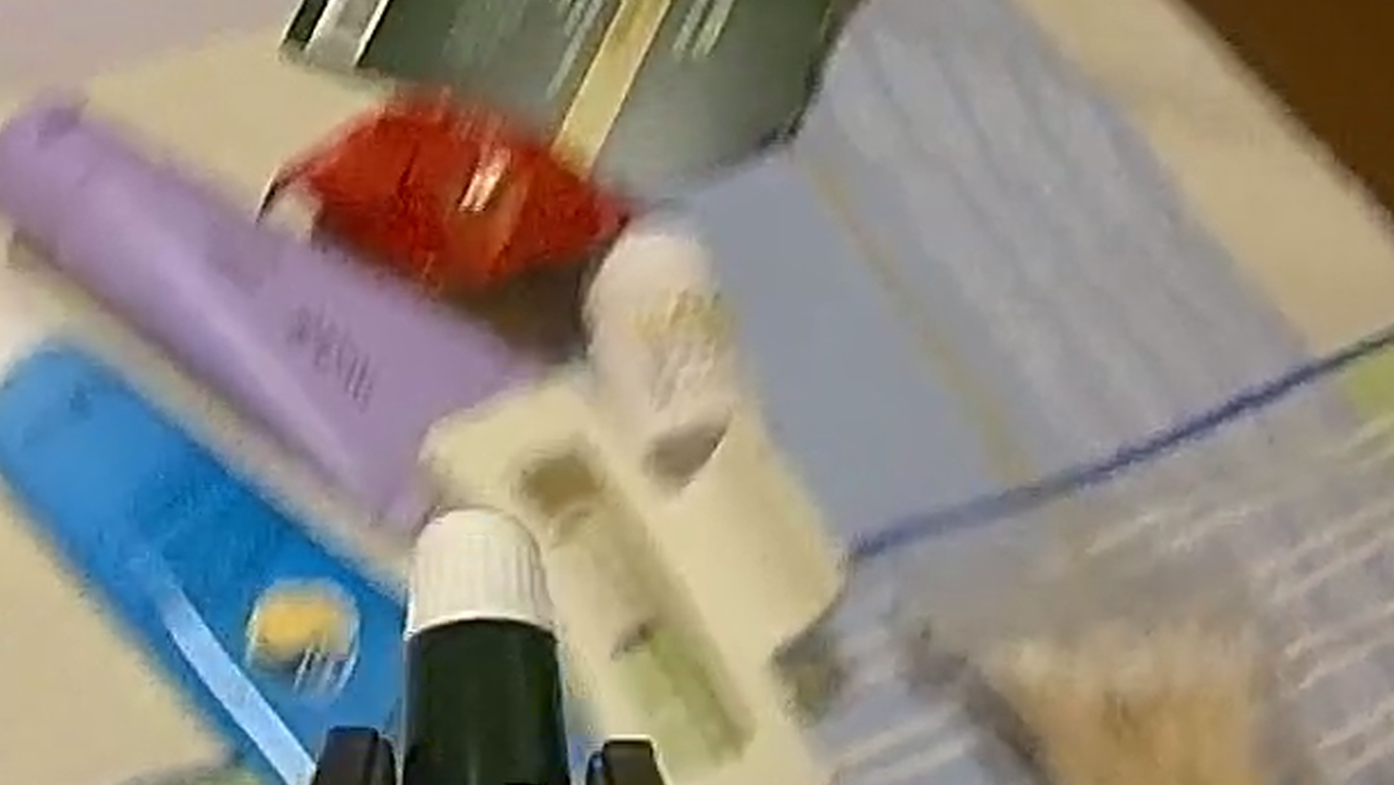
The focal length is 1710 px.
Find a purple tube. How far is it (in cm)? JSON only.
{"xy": [236, 278], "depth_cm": 31.3}
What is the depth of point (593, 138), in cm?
36.2
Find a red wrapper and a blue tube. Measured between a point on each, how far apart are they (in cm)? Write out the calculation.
Red wrapper: pixel (454, 197), depth ~ 31.6 cm
Blue tube: pixel (145, 506), depth ~ 28.0 cm
Difference in the image plane ~ 7.4 cm
Depth difference = 31.6 - 28.0 = 3.6 cm
Distance = sqrt(difference in the image plane**2 + depth difference**2) = sqrt(7.4**2 + 3.6**2) = 8.2 cm
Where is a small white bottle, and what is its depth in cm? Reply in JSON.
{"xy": [671, 323], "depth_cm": 30.0}
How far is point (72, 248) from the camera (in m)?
0.320
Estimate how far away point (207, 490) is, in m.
0.283
